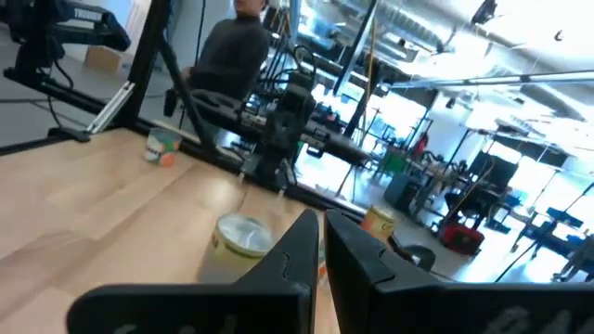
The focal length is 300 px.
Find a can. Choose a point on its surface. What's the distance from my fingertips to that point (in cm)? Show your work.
Where the fingertips would meet: pixel (325, 220), depth: about 10.9 cm
Can: pixel (380, 219), depth: about 62.5 cm
Forward = object depth - fingertip depth = 62.5 - 10.9 = 51.6 cm
Right of the fingertips: about 16.7 cm
Down from the fingertips: about 8.6 cm
Distance = sqrt(forward^2 + right^2 + down^2) = sqrt(51.6^2 + 16.7^2 + 8.6^2) = 54.9 cm
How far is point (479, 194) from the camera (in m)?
4.523
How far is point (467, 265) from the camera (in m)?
4.192
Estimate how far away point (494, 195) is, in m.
4.447
